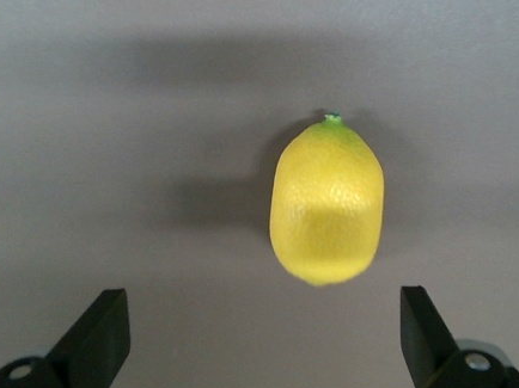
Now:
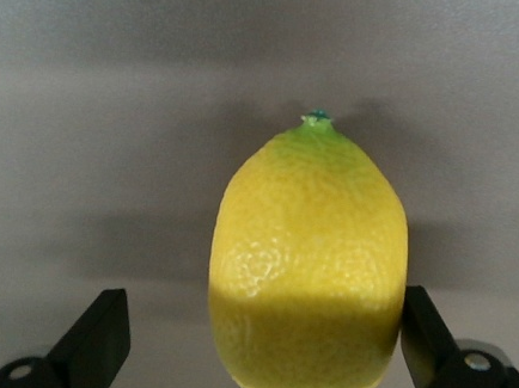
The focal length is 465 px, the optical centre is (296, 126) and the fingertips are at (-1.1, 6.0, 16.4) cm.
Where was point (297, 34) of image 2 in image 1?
[316, 69]
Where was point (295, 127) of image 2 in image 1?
[321, 121]
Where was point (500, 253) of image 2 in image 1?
[454, 205]
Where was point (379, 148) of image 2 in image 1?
[367, 137]
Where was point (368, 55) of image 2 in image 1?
[360, 83]
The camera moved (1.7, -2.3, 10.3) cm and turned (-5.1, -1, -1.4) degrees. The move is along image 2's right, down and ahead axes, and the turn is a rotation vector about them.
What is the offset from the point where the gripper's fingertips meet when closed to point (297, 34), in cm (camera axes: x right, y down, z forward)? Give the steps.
Match in image 1: (316, 69)
Lens distortion: small
Corrected for the turn = (316, 69) rotated by (5.1, 1, 1.4) degrees = (326, 27)
Parallax in x = 326 - 297 = 29 px
Pixels from centre = 326 - 296 = 30 px
Depth = (focal length * move right - pixels from centre * move ahead) / parallax = (465 * 1.7 - 30 * 10.3) / 29 = (790.5 - 309) / 29 = 481.5 / 29 = 16.6 cm
Right of the camera = (x - centre x) * depth / focal length = (297 - 296) * 16.6 / 465 = 0.0 cm
Down from the camera = (y - centre y) * depth / focal length = (34 - 126) * 16.6 / 465 = -3.3 cm
From the fingertips = (right, down, depth) - fingertips = (0.0, -3.3, 16.6) - (-1.1, 6.0, 16.4) = (1.1, -9.3, 0.2) cm
Between the fingers? no
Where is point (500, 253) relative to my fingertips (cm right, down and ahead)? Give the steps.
Match in image 1: (454, 205)
Lens distortion: small
Corrected for the turn = (454, 205) rotated by (5.1, 1, 1.4) degrees = (460, 167)
Parallax in y = 167 - 253 = -86 px
Pixels from centre = 167 - 126 = 41 px
Depth = (focal length * move down - pixels from centre * move ahead) / parallax = (465 * (-2.3) - 41 * 10.3) / (-86) = (-1069.5 - 422.3) / (-86) = -1491.8 / (-86) = 17.3 cm
Right of the camera = (x - centre x) * depth / focal length = (500 - 296) * 17.3 / 465 = 7.6 cm
Down from the camera = (y - centre y) * depth / focal length = (253 - 126) * 17.3 / 465 = 4.7 cm
From the fingertips = (right, down, depth) - fingertips = (7.6, 4.7, 17.3) - (-1.1, 6.0, 16.4) = (8.7, -1.3, 0.9) cm
Between the fingers? no
